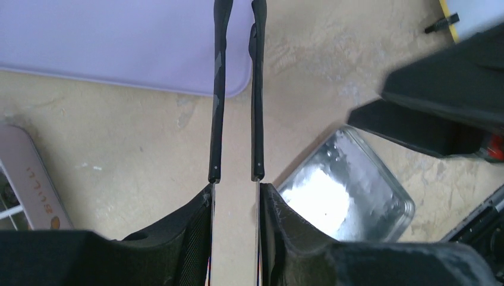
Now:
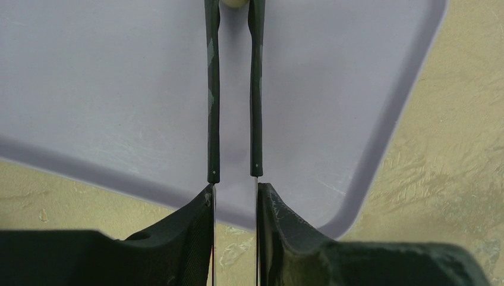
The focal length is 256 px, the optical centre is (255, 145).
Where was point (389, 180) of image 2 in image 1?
[268, 55]
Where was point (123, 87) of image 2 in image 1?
[96, 28]
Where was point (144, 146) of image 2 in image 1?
[115, 60]
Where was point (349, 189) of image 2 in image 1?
[243, 64]
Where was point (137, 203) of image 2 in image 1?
[118, 95]
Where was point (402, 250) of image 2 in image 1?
on the gripper
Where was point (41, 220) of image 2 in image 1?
[63, 115]
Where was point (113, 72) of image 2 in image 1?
[89, 22]
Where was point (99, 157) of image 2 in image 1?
[90, 70]
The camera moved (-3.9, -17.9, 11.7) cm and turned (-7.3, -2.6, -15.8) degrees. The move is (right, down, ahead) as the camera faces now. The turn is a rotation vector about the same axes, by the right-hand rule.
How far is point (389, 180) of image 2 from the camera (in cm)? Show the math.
Same point in image 1: (268, 55)
Lens distortion: small
With the camera's turn undone = (268, 55) rotated by (7.3, 2.6, 15.8) degrees = (311, 25)
Disparity in y = 25 - 180 = -155 px
Pixels from centre = 25 - 145 = -120 px
Depth = (focal length · move down - pixels from centre · move ahead) / disparity = (256 · (-17.9) - (-120) · 11.7) / (-155) = (-4582.4 - (-1404)) / (-155) = -3178.4 / (-155) = 20.5 cm
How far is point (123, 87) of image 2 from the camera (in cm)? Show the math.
Same point in image 1: (96, 28)
Lens distortion: small
With the camera's turn undone = (96, 28) rotated by (7.3, 2.6, 15.8) degrees = (144, -51)
Disparity in y = -51 - 87 = -138 px
Pixels from centre = -51 - 145 = -196 px
Depth = (focal length · move down - pixels from centre · move ahead) / disparity = (256 · (-17.9) - (-196) · 11.7) / (-138) = (-4582.4 - (-2293.2)) / (-138) = -2289.2 / (-138) = 16.6 cm
